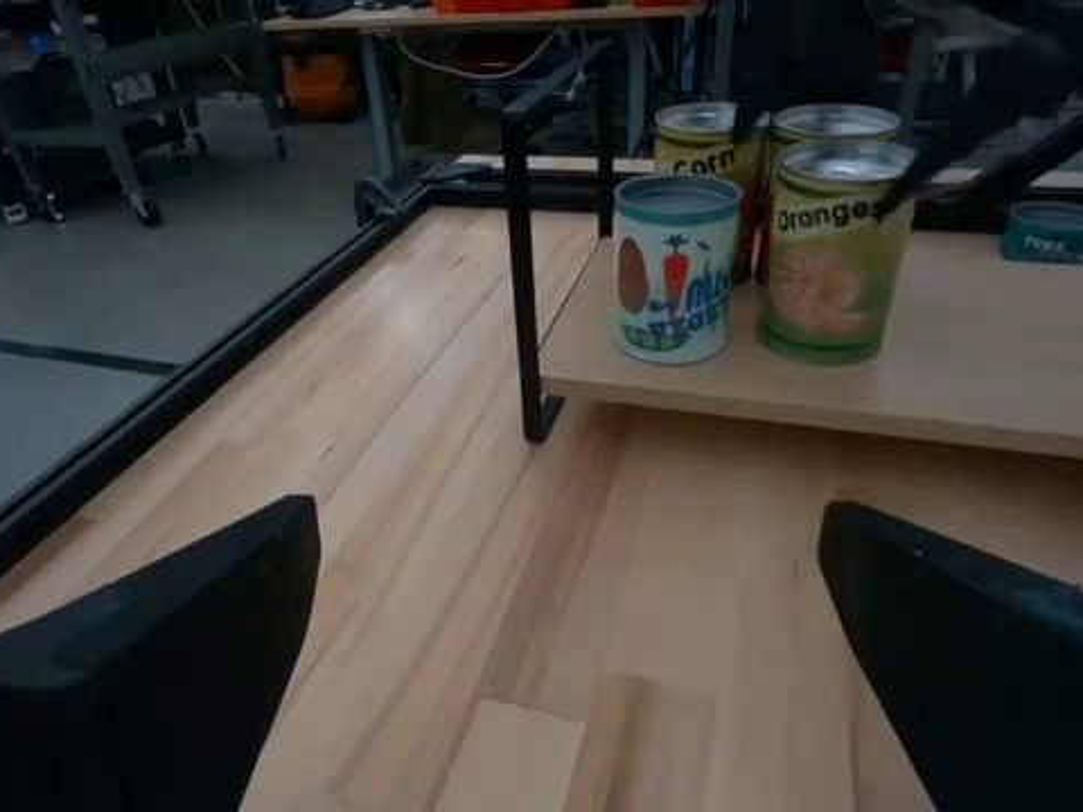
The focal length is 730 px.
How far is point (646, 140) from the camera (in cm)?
321.8
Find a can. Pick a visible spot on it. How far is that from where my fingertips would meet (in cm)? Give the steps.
Where the fingertips would meet: at (589, 540), depth ≈ 11.0 cm
Can: at (680, 210), depth ≈ 36.8 cm
Forward = object depth - fingertip depth = 36.8 - 11.0 = 25.8 cm
Right of the fingertips ≈ 7.0 cm
Down from the fingertips ≈ -12.1 cm
Straight-line distance = √(forward² + right² + down²) = √(25.8² + 7.0² + (-12.1)²) = 29.3 cm
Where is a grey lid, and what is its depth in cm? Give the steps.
Location: (815, 120)
Edge pixels: (775, 120), (899, 120)
Apparent span = 899 - 775 = 124 px
Real span ≈ 6.2 cm
Distance = focal length · real span / apparent span = 730 · 6.2 / 124 = 36.5 cm
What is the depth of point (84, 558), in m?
0.363
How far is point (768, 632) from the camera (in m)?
0.302
